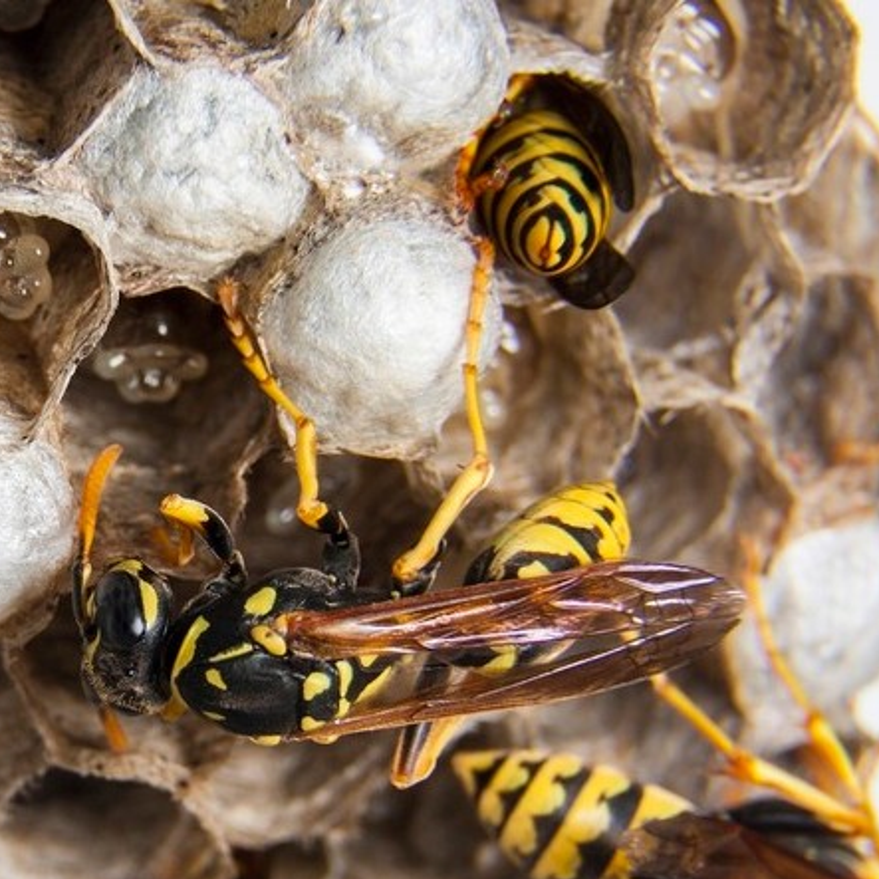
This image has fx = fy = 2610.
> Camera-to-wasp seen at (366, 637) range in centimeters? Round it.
7
